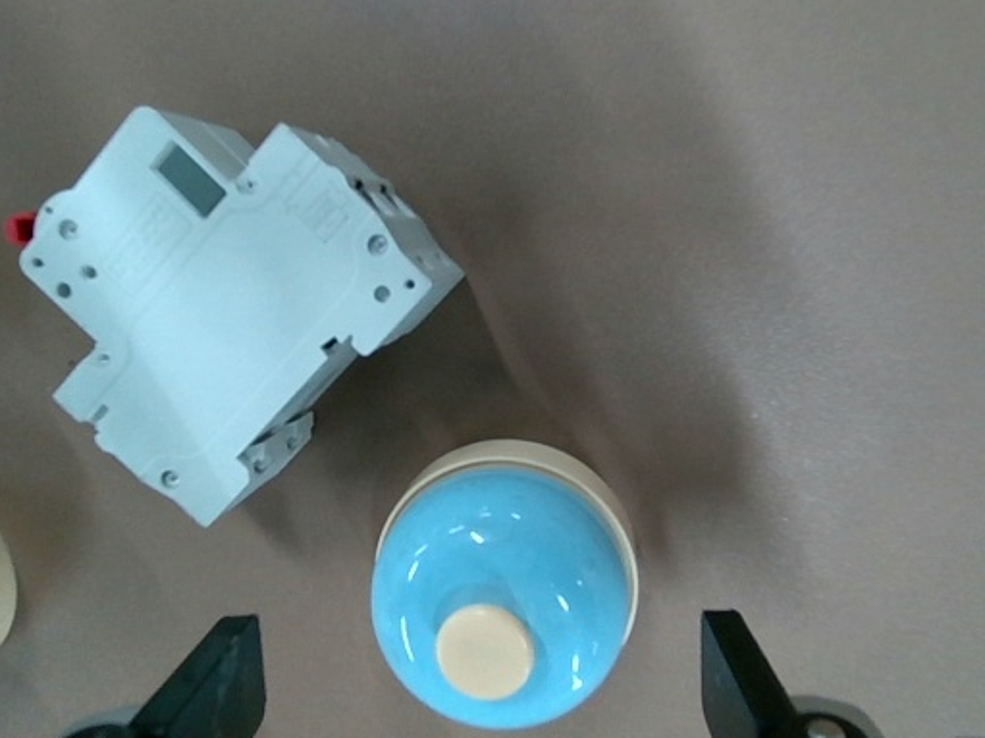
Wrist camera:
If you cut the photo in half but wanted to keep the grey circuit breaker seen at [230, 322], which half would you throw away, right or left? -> right
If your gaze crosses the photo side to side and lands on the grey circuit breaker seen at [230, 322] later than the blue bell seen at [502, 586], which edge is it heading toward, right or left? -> left
